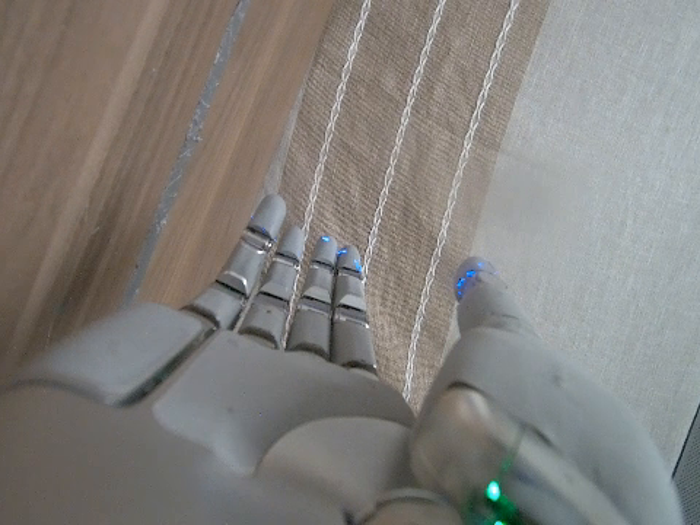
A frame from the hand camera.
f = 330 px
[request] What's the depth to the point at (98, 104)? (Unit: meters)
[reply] around 0.15 meters
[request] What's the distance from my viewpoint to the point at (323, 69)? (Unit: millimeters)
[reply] around 498 millimeters
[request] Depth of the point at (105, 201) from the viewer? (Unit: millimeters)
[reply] around 178 millimeters
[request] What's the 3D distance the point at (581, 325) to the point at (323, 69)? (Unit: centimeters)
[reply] around 54 centimeters
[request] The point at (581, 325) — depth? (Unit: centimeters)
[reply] around 52 centimeters
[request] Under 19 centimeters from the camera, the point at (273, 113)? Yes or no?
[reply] no
